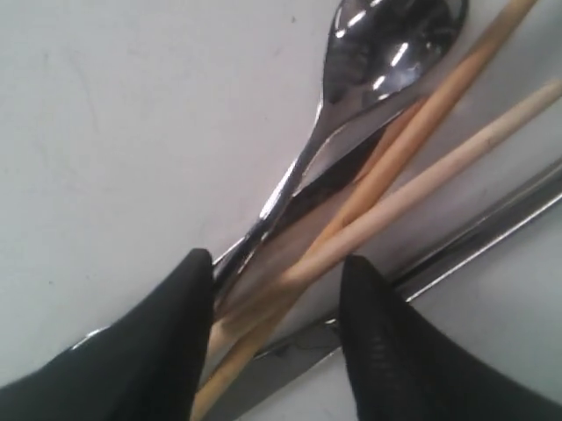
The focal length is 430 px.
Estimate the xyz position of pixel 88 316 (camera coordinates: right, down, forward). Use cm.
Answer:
(-6.3, 4.1, 14.4)

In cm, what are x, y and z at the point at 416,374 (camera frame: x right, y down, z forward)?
(2.1, 2.7, 6.6)

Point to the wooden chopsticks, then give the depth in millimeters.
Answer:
[413, 140], 115 millimeters

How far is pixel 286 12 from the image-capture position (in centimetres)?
12.1

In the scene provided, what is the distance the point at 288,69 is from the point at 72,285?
0.097 metres

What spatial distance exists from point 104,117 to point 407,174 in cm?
9.2

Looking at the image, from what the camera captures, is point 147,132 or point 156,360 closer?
point 156,360

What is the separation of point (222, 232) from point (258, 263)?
1.6 cm

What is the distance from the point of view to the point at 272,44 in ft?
0.403

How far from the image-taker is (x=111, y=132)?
12.9 centimetres

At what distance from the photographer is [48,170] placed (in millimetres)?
132

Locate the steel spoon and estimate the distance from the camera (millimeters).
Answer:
(387, 43), 111 millimeters

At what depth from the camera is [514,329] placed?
14.8cm

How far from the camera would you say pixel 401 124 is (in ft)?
0.390

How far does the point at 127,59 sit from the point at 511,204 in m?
0.122

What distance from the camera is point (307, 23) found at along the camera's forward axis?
120mm

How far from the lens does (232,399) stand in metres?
0.149

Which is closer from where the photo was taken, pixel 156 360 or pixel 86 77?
pixel 156 360

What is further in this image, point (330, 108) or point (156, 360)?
point (330, 108)
